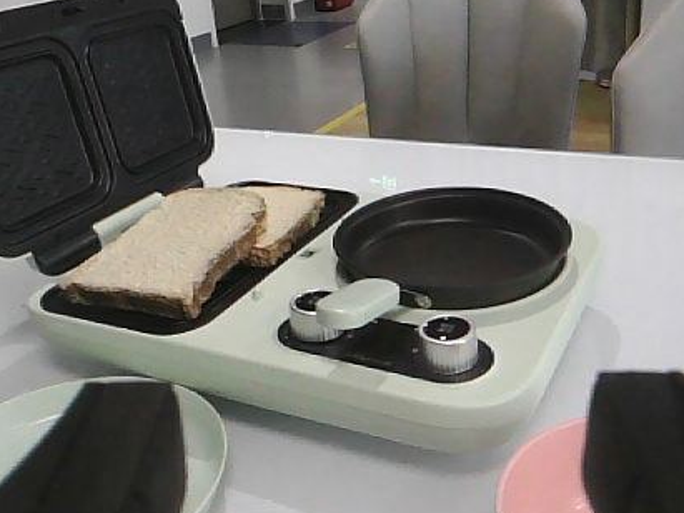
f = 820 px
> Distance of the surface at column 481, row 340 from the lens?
0.471 m
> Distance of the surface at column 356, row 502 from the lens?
0.453 m
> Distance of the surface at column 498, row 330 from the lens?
0.482 m
